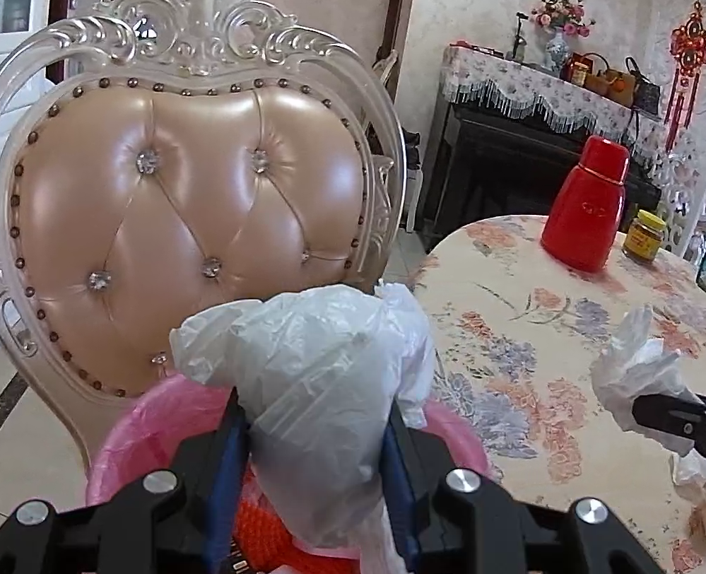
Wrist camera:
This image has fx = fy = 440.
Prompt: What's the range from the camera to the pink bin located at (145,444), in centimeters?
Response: 24.3 cm

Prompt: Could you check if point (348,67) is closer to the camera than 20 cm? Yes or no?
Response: No

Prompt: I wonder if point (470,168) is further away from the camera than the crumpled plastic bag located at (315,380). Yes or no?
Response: Yes

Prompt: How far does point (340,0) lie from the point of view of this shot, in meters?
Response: 3.273 m

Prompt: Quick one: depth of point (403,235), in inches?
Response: 105.9 in

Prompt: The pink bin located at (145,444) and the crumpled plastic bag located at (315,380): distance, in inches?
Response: 8.0 in

